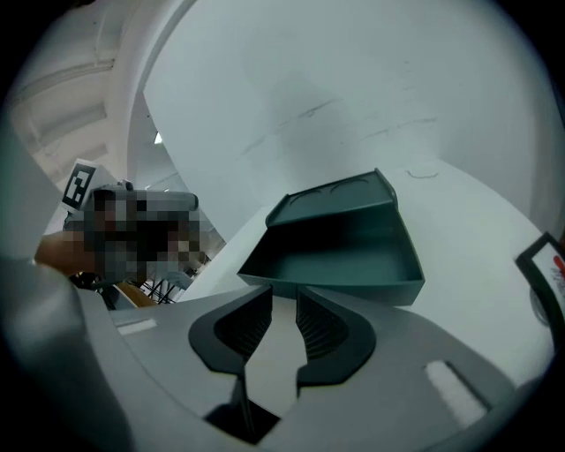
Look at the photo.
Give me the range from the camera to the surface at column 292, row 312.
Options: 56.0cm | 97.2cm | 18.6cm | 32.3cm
18.6cm
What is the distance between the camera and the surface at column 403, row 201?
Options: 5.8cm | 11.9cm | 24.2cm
24.2cm
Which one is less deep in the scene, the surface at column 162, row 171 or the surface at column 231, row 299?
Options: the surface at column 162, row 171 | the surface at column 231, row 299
the surface at column 231, row 299
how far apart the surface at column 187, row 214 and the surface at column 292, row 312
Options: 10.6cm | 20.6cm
20.6cm
